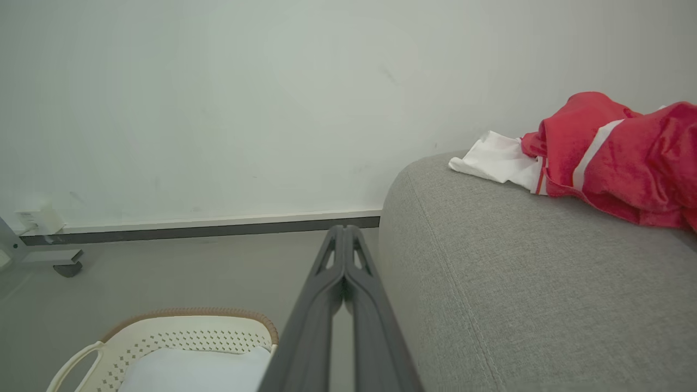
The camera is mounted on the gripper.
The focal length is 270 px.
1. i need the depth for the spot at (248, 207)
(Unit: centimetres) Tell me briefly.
Looking through the camera, the spot at (248, 207) is about 79 cm away.
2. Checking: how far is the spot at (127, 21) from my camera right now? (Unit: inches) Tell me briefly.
Along the camera's viewing axis, the spot at (127, 21) is 20 in out.
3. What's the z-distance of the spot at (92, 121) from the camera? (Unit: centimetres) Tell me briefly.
In this image, the depth of the spot at (92, 121) is roughly 62 cm.
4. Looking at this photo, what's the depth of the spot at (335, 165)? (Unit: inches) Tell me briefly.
The distance from the camera to the spot at (335, 165) is 28 in.
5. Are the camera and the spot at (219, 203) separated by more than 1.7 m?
no
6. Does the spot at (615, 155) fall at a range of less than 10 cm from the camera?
no
